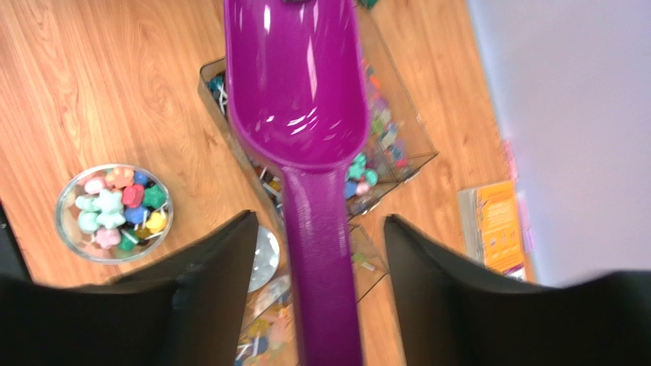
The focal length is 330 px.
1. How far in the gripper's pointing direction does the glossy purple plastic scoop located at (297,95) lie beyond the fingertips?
~0.031 meters
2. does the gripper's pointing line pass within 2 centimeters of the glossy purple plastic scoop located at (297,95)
no
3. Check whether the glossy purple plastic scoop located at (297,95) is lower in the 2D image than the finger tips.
no
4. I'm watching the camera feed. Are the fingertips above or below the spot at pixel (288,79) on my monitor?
below
